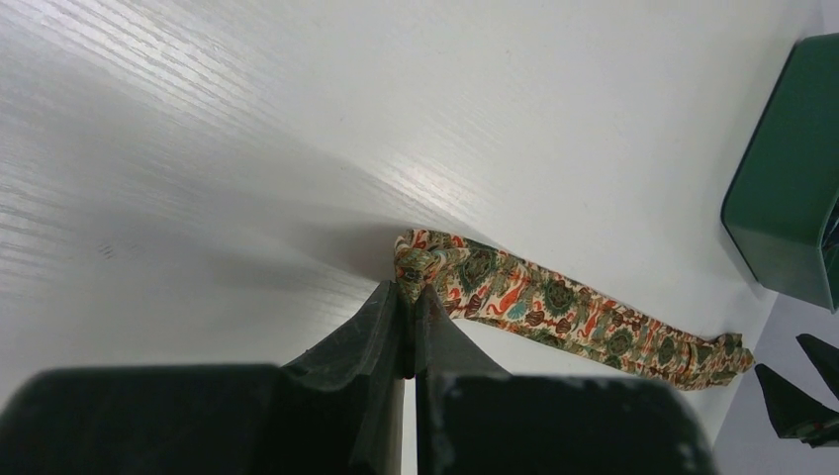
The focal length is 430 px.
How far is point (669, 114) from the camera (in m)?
0.327
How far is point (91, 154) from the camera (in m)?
0.125
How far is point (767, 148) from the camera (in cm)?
43.1
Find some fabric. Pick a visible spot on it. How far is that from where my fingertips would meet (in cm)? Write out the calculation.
Where the fingertips would meet: pixel (411, 290), depth: about 14.9 cm
Fabric: pixel (502, 292), depth: about 24.1 cm
Ahead = object depth - fingertip depth = 24.1 - 14.9 = 9.2 cm
Right of the fingertips: about 4.8 cm
Down from the fingertips: about 1.1 cm
Straight-line distance = sqrt(ahead^2 + right^2 + down^2) = sqrt(9.2^2 + 4.8^2 + 1.1^2) = 10.4 cm
